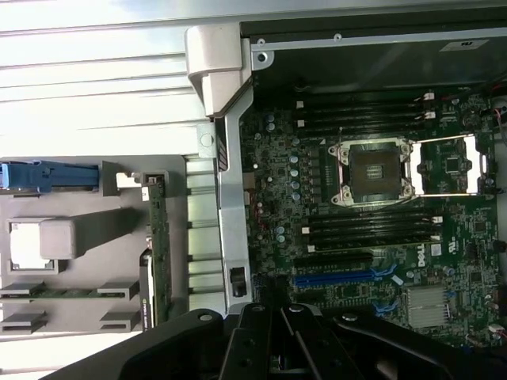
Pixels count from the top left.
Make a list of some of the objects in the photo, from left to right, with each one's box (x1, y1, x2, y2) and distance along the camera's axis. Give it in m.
gray component tray: [0, 155, 189, 332], 0.365 m
blue plastic connector: [0, 160, 99, 193], 0.231 m
green computer motherboard: [242, 88, 501, 346], 0.349 m
blue plastic connector: [295, 264, 397, 287], 0.352 m

